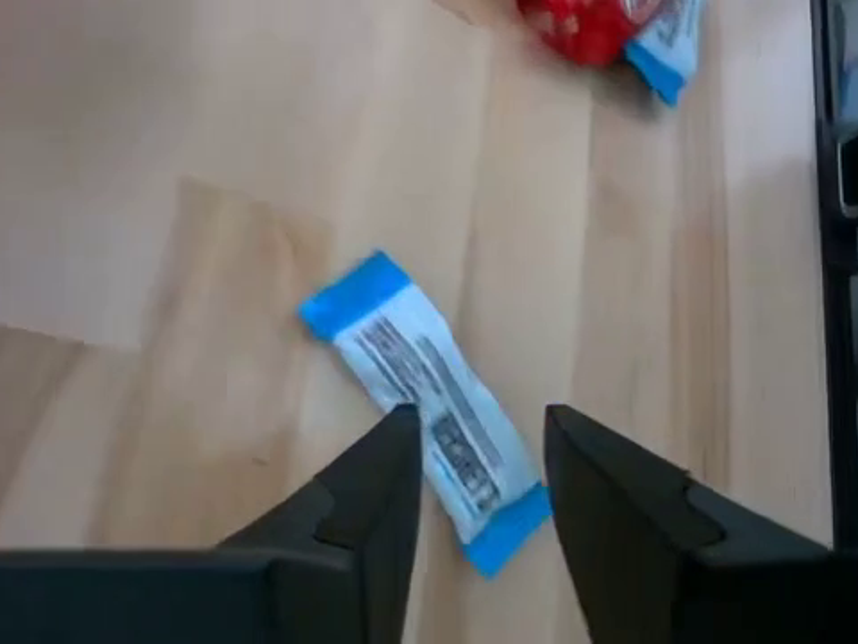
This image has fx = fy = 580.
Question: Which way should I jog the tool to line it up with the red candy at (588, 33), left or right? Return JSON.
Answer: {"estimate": "right"}

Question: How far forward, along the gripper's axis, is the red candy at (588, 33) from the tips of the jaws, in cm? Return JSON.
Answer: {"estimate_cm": 14}

